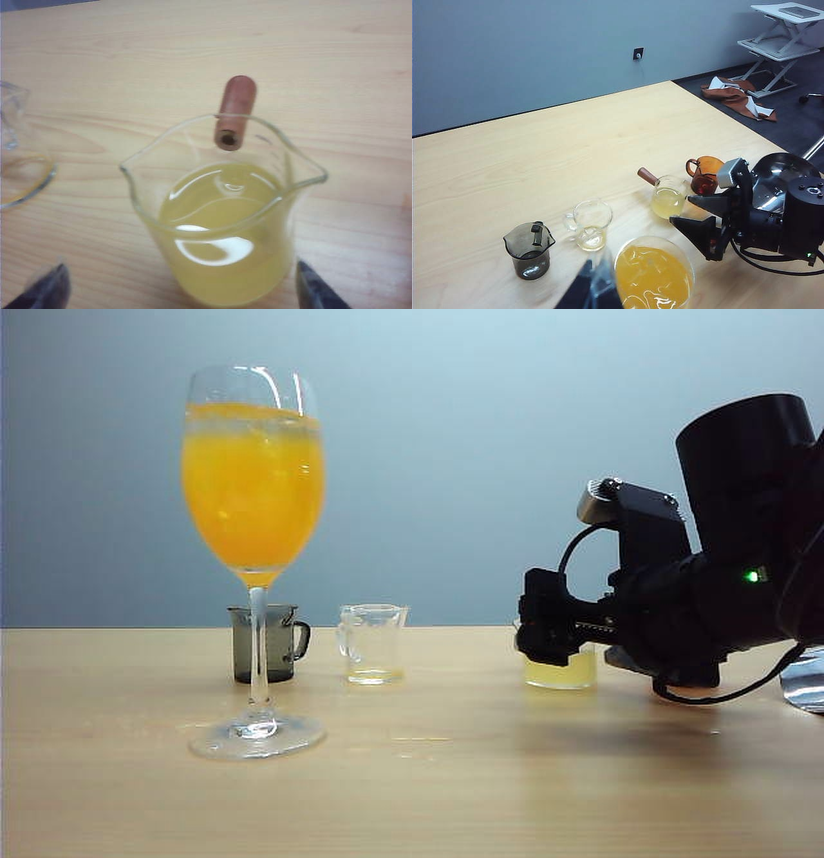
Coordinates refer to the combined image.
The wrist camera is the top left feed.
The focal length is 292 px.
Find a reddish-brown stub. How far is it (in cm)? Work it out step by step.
Pixel: (235, 110)
Opposite edges: (219, 108), (248, 116)
Apparent size = √((248 - 219)² + (116 - 108)²) = 30 px
True size ≈ 1.5 cm
Distance from the camera = focal length × true size / apparent size = 292 × 1.5 / 30 = 14.6 cm
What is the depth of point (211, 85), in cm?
25.3
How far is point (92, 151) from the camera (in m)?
0.217
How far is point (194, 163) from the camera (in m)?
0.187
